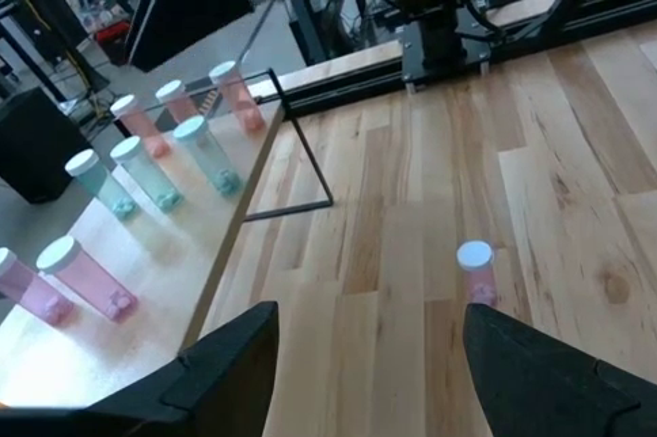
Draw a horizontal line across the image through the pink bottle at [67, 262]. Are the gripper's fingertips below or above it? In the image, the gripper's fingertips are below the pink bottle at [67, 262].
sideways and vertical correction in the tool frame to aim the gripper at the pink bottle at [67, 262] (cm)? To center the pink bottle at [67, 262] on the tool axis, the gripper moves 18.1 centimetres to the left and 4.7 centimetres down.
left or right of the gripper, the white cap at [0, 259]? For alignment with the white cap at [0, 259], the direction of travel is left.
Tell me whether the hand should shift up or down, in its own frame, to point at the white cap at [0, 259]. In the tool frame, pointing straight at the white cap at [0, 259] requires the gripper to move down.
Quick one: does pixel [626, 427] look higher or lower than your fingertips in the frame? Pixel [626, 427] is lower in the frame.
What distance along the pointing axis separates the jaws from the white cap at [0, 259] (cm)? The axial distance from the jaws to the white cap at [0, 259] is 18.1 centimetres.
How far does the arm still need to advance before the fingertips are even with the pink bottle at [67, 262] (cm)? Along the tool axis, the pink bottle at [67, 262] sits beyond the tool tip by 15.7 centimetres.
